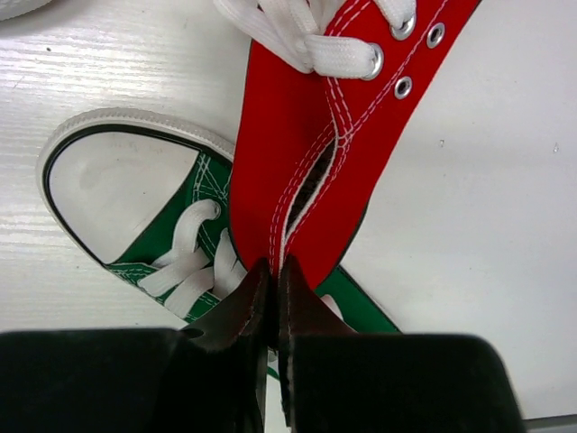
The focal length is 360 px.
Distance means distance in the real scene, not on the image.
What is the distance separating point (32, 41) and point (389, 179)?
0.200 meters

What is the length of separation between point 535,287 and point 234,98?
26.2 centimetres

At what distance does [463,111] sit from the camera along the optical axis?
0.217 m

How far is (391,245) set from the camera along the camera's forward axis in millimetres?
237

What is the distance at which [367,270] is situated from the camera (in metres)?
0.240

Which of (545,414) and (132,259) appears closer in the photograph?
(132,259)

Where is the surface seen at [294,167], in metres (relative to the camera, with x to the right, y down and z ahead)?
(0.002, -0.021, 0.144)

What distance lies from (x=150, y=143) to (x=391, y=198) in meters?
0.145

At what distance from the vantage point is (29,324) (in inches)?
8.29

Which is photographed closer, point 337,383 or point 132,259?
point 337,383

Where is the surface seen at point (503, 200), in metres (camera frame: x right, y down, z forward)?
(0.146, -0.013, 0.242)

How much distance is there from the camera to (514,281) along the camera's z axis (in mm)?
267

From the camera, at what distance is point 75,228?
0.168 metres

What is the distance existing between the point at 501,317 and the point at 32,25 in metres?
0.350

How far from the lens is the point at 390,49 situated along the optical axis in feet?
0.407

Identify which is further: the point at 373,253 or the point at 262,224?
the point at 373,253

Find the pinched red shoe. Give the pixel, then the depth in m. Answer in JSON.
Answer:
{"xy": [343, 135], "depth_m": 0.135}

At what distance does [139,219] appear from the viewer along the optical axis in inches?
6.34
